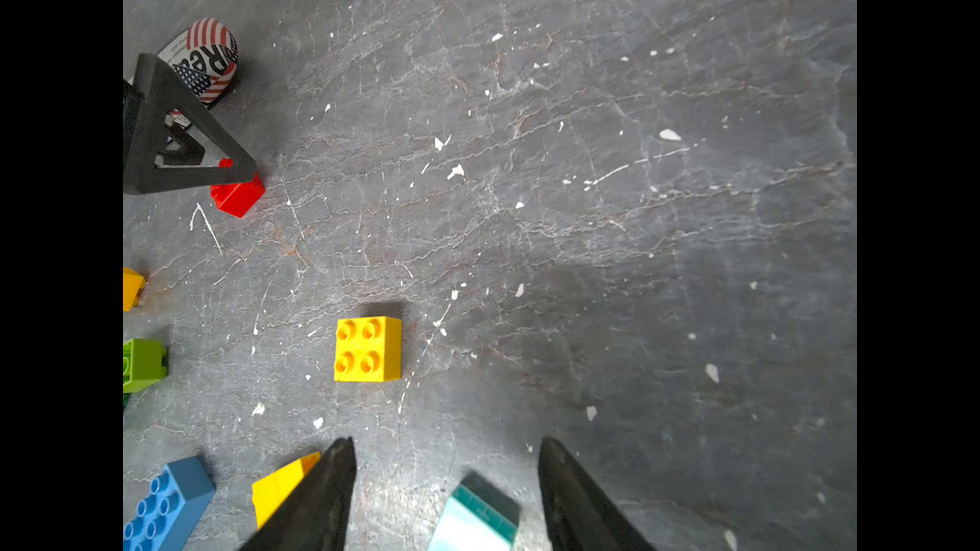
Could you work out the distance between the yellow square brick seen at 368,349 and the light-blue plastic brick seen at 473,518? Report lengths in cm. 8.9
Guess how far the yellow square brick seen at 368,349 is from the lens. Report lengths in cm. 15.9
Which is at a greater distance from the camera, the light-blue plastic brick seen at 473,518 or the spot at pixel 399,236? spot at pixel 399,236
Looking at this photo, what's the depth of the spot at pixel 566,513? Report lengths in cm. 7.1
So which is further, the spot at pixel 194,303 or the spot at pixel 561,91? spot at pixel 194,303
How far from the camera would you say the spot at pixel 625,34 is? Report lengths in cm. 18.4
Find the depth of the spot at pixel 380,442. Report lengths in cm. 16.6
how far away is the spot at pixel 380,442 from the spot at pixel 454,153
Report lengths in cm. 16.7
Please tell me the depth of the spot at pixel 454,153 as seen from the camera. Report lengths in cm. 19.5
